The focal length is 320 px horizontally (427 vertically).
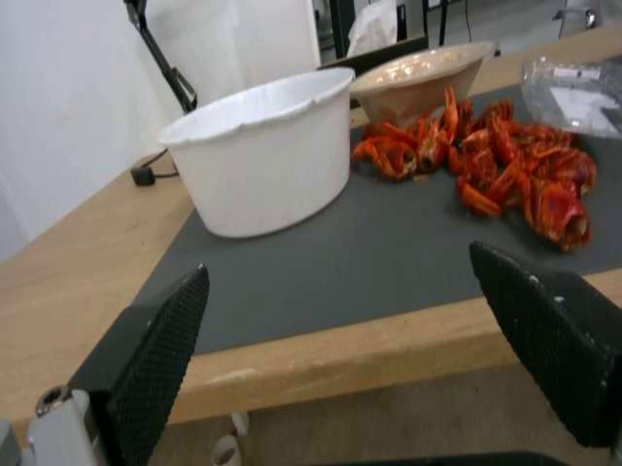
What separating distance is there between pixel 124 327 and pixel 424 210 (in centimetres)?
24.9

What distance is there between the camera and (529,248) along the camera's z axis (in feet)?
0.681

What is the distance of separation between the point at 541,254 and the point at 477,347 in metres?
0.076

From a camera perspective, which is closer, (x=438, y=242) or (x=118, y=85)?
(x=438, y=242)

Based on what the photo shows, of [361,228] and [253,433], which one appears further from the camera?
[253,433]

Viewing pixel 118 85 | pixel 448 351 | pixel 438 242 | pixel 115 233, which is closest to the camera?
pixel 448 351

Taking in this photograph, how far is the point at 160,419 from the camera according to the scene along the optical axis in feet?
0.287

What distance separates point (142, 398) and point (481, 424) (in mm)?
1008

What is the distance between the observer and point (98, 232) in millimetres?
480

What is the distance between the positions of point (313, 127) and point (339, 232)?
0.251 feet

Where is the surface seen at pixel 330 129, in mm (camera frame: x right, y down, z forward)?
(19, -79, 307)

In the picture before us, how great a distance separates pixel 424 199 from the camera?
294mm

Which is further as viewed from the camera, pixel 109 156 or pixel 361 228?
pixel 109 156

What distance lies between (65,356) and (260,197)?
0.195 metres

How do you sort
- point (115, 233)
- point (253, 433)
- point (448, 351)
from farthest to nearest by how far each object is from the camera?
1. point (253, 433)
2. point (115, 233)
3. point (448, 351)

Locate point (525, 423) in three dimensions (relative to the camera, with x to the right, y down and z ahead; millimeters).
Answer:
(580, 377, 844)

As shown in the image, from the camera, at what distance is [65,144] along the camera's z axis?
83.1cm

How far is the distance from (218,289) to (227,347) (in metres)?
0.064

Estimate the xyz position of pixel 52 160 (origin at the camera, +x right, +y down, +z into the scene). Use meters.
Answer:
(-0.705, -0.159, 0.848)

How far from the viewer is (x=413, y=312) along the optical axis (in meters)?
0.192

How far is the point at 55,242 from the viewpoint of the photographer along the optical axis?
0.497 m

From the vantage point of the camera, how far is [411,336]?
7.05 inches

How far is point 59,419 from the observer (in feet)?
0.210
